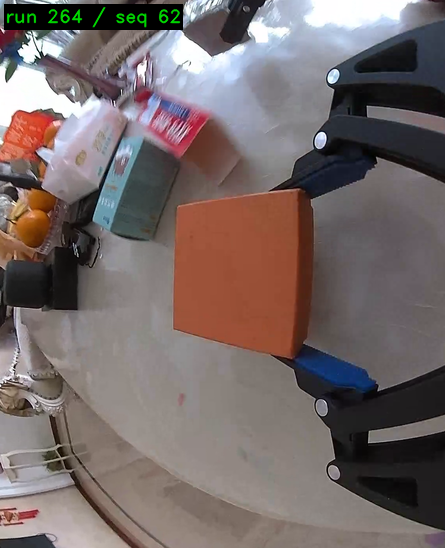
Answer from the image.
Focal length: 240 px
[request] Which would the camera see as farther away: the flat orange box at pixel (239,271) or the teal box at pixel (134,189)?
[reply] The teal box is the farther one.
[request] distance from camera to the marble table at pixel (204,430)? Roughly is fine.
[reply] That's 0.16 m.
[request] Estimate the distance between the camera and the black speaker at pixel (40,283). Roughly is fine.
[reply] The camera is 0.28 m from the black speaker at pixel (40,283).
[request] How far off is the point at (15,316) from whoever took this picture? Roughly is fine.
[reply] Depth: 0.93 m.
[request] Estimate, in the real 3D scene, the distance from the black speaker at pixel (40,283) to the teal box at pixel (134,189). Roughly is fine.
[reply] They're about 0.24 m apart.
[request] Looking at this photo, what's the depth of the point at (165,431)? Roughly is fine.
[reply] It's roughly 0.18 m from the lens.
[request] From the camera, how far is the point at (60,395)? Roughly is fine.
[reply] I'd say 0.94 m.
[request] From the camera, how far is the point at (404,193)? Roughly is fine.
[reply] Its depth is about 0.10 m.
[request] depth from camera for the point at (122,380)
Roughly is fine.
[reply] Approximately 0.23 m.
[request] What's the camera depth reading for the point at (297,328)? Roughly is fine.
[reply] I'd estimate 0.09 m.
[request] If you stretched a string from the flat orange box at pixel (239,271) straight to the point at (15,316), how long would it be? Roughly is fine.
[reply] Around 1.41 m, point to point.
